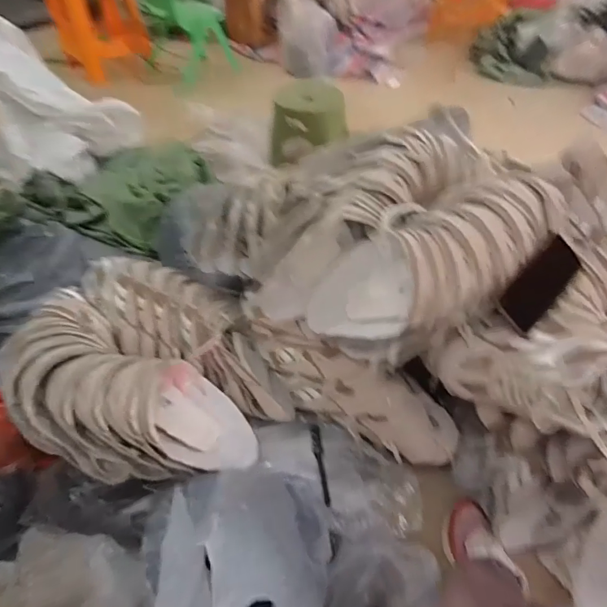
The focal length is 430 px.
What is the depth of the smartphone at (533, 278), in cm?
62.6
